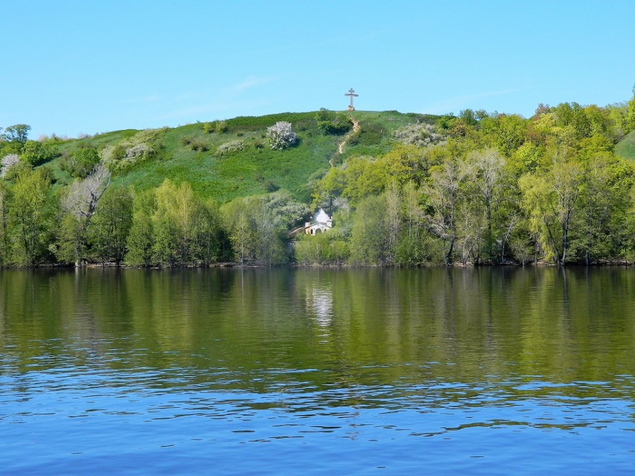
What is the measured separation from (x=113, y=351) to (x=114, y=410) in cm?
1257

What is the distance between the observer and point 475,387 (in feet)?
91.9

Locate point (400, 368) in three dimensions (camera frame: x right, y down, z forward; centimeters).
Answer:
(350, 549, 3182)

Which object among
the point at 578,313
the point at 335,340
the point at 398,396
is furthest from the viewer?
the point at 578,313

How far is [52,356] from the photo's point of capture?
116 ft

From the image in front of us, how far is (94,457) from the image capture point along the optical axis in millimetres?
19941

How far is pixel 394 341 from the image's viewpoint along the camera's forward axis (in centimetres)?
3957

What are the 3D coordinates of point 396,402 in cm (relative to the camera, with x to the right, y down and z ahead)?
(269, 558, 2562)

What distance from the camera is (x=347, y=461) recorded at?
19436 millimetres

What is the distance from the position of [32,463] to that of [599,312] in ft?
135

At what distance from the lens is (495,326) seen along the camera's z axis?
44.9 m

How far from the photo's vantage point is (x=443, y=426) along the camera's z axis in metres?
22.6

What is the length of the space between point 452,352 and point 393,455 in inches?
640

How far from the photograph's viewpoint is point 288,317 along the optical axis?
2018 inches

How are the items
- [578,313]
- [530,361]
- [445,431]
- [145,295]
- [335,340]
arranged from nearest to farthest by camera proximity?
[445,431] < [530,361] < [335,340] < [578,313] < [145,295]

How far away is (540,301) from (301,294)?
21.7 m

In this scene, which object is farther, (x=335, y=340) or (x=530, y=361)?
(x=335, y=340)

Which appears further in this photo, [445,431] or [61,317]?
[61,317]

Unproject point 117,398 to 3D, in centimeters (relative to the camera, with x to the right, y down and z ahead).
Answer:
(-709, 569, 2664)

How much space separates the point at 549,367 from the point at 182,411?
1576 cm

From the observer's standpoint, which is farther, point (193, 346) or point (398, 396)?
point (193, 346)

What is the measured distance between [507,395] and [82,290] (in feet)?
192

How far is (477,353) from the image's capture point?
3528 centimetres
